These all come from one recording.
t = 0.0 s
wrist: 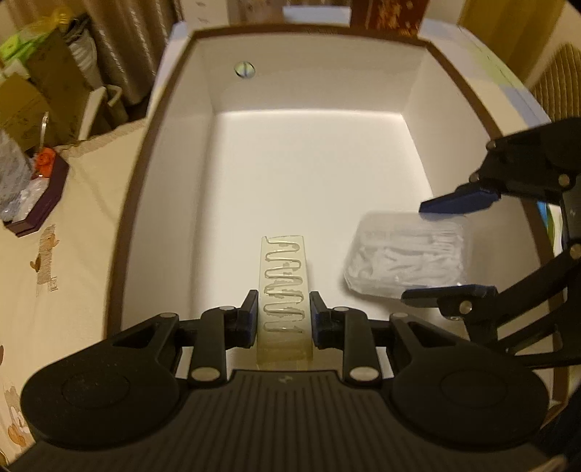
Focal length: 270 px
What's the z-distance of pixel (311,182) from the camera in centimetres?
26.3
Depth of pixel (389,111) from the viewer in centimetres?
30.7
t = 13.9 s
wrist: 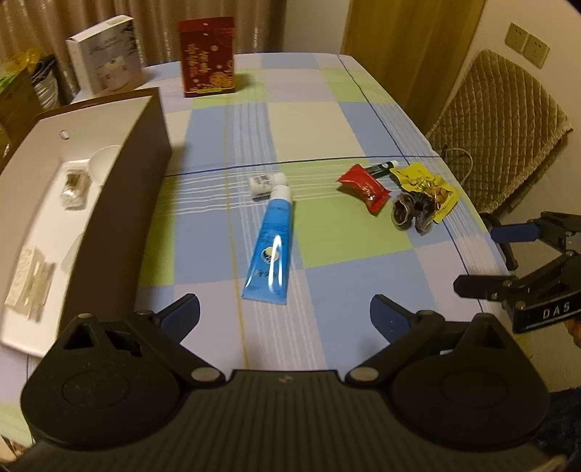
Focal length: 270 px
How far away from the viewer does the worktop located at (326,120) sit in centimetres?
47.3
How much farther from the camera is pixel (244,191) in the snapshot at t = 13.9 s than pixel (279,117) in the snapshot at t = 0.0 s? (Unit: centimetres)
6.2
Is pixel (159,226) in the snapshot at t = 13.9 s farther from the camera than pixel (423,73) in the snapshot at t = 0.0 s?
Yep
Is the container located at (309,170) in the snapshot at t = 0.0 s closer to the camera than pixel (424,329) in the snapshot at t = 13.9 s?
Nope
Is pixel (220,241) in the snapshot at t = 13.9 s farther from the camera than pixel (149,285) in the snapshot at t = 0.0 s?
Yep
